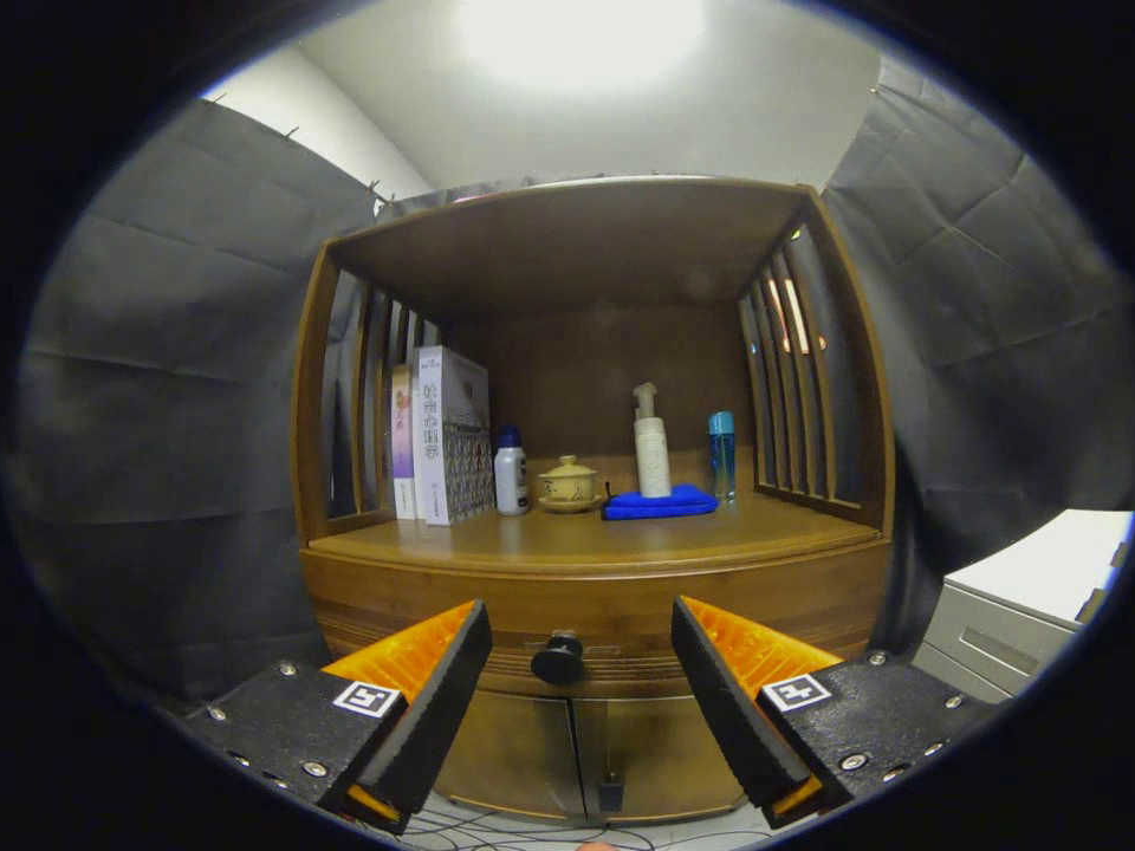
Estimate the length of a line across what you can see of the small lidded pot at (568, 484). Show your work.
Physical span: about 8.9 cm
Edge pixels: (537, 484), (603, 484)
Apparent span = 603 - 537 = 66 px
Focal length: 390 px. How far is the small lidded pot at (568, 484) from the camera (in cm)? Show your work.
Distance = focal length * physical span / apparent span = 390 * 8.9 / 66 = 52.6 cm
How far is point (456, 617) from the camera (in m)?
0.13
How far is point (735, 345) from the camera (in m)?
0.59
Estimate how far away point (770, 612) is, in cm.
24.0
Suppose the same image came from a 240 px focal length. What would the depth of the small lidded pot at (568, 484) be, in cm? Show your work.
Distance = focal length * physical span / apparent span = 240 * 8.9 / 66 = 32.4 cm
